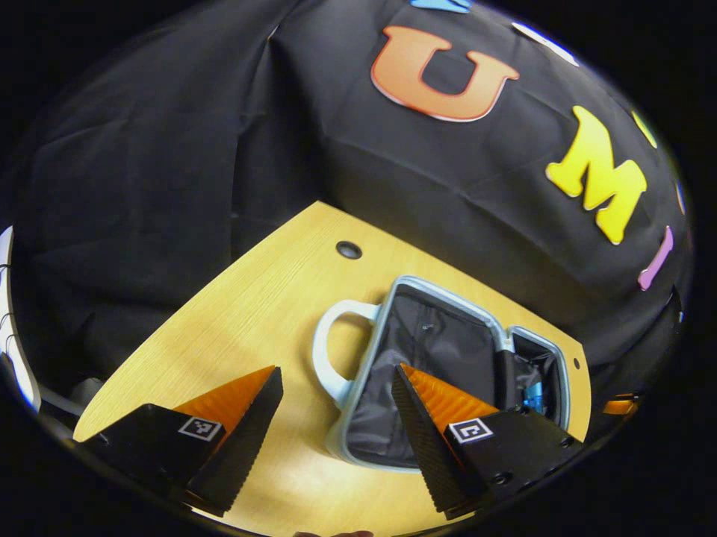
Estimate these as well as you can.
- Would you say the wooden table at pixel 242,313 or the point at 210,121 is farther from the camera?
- The point at 210,121.
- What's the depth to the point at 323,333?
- 22.6 centimetres.
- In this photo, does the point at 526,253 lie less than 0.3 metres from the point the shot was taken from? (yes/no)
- No.
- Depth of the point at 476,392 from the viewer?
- 24.7 centimetres.
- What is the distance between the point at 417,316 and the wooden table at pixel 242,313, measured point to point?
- 23.8 centimetres.
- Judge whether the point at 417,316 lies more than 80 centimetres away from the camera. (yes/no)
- No.
